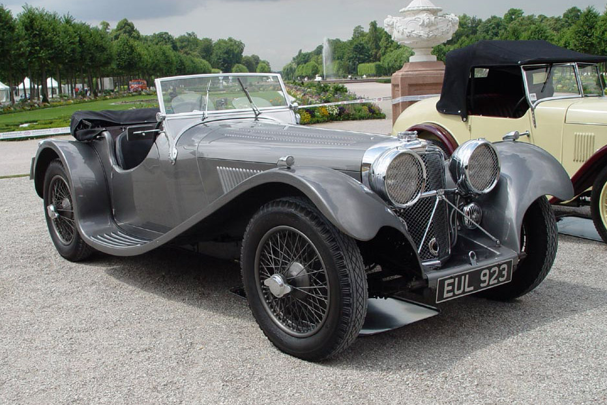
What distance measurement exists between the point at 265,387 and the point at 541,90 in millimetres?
4666

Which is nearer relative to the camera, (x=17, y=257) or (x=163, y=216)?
(x=163, y=216)

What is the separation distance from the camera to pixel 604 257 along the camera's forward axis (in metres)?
4.99

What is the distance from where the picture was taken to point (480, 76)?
7286mm

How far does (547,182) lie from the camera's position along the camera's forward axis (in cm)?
379

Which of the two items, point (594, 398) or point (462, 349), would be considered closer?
point (594, 398)

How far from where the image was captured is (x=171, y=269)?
503 cm

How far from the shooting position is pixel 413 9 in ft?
40.1

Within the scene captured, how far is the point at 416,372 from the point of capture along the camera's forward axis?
9.89 feet

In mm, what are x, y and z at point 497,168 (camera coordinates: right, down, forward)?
(1205, -211, 3748)

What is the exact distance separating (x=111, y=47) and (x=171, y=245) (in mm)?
56860

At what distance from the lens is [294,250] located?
3.22m

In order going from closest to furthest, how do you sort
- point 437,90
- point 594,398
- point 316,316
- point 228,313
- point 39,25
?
point 594,398, point 316,316, point 228,313, point 437,90, point 39,25

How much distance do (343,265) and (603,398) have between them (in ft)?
4.28

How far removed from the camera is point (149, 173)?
15.1 feet

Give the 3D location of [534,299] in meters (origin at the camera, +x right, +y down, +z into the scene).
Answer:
(1.55, 0.65, 4.04)

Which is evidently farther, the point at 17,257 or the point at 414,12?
the point at 414,12

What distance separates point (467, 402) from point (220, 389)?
116 cm

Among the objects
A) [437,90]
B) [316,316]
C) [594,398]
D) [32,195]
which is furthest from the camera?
[437,90]

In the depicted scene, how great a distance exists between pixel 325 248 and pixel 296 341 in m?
0.58

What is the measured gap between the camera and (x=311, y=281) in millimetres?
3196

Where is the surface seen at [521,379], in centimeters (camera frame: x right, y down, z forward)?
(105, 85, 289)

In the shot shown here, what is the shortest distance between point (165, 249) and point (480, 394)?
134 inches
